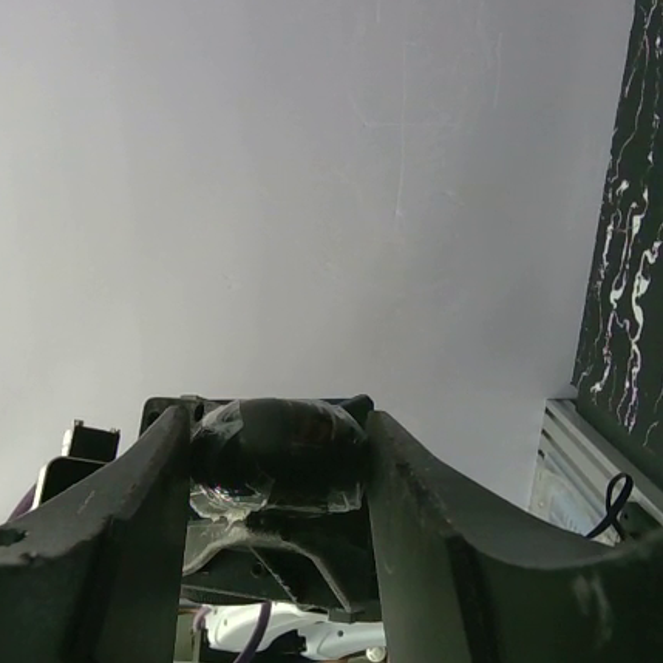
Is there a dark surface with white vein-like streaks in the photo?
Yes, on the right side.
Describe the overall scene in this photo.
A plain, pale grey surface with a few faint scratches fills most of the view. Two dark gripper fingers reach in from the bottom, with a dark rounded object wrapped in clear, shiny material between them. On the right are a black panel with white marbled streaks and a metal rail, and some white and dark equipment shows at the bottom.
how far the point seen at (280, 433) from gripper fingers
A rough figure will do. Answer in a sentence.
I'd put it at 21 millimetres.
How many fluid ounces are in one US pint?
16 fluid ounces
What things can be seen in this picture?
Two dark gripper fingers, a dark rounded object with clear shiny wrapping, a pale grey surface, a black panel with white streaks, a metal rail, a black loop, and some white and dark equipment.
